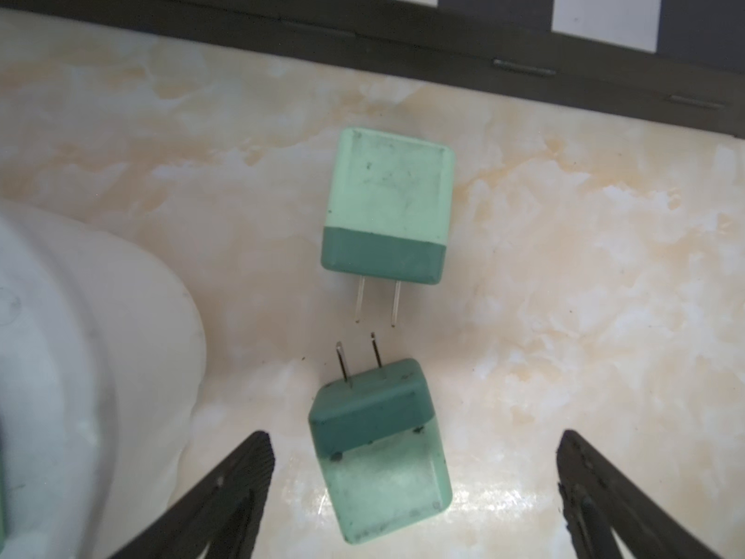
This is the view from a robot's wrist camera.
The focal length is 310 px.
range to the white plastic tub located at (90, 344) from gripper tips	3.2 in.
